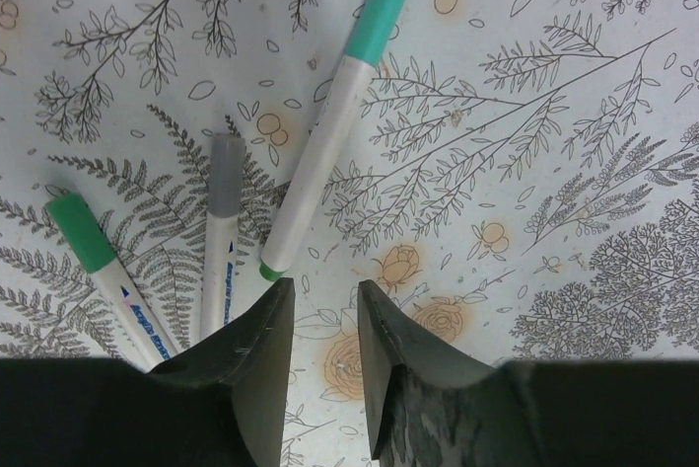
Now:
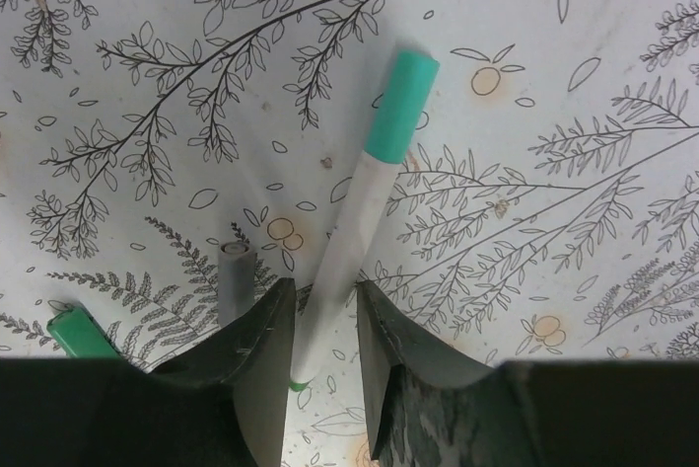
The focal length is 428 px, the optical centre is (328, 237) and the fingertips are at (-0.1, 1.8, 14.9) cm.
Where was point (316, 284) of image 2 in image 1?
[295, 181]
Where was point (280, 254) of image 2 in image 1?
[267, 148]
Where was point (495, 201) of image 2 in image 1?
[451, 111]
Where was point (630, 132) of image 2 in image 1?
[558, 57]
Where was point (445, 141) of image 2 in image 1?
[411, 52]
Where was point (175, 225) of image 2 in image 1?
[174, 115]
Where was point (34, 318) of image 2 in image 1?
[29, 203]
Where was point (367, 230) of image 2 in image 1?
[344, 131]
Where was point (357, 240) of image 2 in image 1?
[335, 140]
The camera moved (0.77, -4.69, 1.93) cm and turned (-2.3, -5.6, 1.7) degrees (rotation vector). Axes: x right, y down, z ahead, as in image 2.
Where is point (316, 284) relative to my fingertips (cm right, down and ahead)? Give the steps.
In image 1: (295, 181)
Lens distortion: small
With the camera's turn undone = (295, 181) rotated by (2.3, 5.6, -1.7) degrees = (335, 164)
Disparity in y = 164 - 284 = -120 px
Pixels from centre = 164 - 237 = -73 px
Depth = (focal length · move down - pixels from centre · move ahead) / disparity = (428 · (-4.69) - (-73) · 1.93) / (-120) = (-2007.32 - (-140.89)) / (-120) = -1866.43 / (-120) = 15.6 cm
Right of the camera = (x - centre x) · depth / focal length = (316 - 328) · 15.6 / 428 = -0.4 cm
Down from the camera = (y - centre y) · depth / focal length = (284 - 237) · 15.6 / 428 = 1.7 cm
From the fingertips = (right, down, depth) - fingertips = (-0.4, 1.7, 15.6) - (-0.1, 1.8, 14.9) = (-0.3, -0.1, 0.7) cm
Is that point where the fingertips would close? maybe
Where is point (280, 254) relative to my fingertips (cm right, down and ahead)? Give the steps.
In image 1: (267, 148)
Lens distortion: small
With the camera's turn undone = (267, 148) rotated by (2.3, 5.6, -1.7) degrees = (306, 132)
Disparity in y = 132 - 254 = -122 px
Pixels from centre = 132 - 237 = -105 px
Depth = (focal length · move down - pixels from centre · move ahead) / disparity = (428 · (-4.69) - (-105) · 1.93) / (-122) = (-2007.32 - (-202.65)) / (-122) = -1804.67 / (-122) = 14.8 cm
Right of the camera = (x - centre x) · depth / focal length = (280 - 328) · 14.8 / 428 = -1.7 cm
Down from the camera = (y - centre y) · depth / focal length = (254 - 237) · 14.8 / 428 = 0.6 cm
From the fingertips = (right, down, depth) - fingertips = (-1.7, 0.6, 14.8) - (-0.1, 1.8, 14.9) = (-1.6, -1.2, -0.1) cm
Is that point where the fingertips would close? maybe
